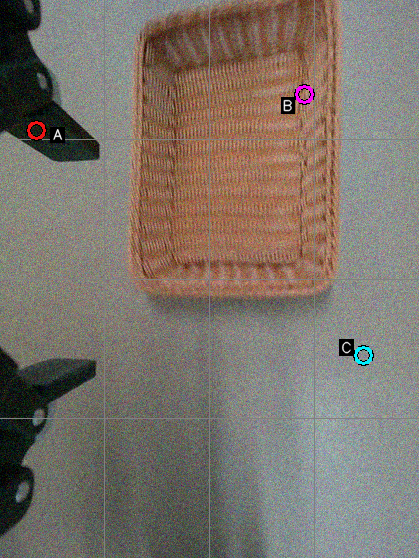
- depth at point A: 120mm
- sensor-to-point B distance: 424mm
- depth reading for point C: 409mm
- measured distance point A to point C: 410mm
